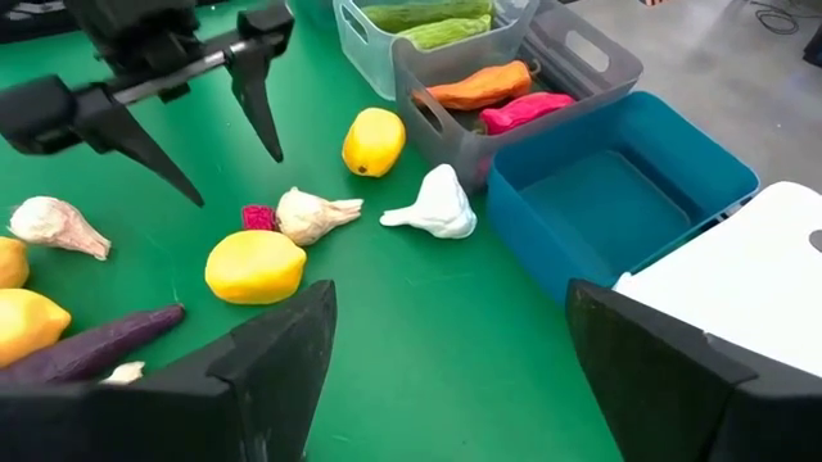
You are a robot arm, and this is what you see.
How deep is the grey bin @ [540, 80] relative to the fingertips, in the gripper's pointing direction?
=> about 0.40 m
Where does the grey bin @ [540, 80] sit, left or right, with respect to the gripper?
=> right
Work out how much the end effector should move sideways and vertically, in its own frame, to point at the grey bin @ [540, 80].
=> 0.13 m right, 0.05 m up
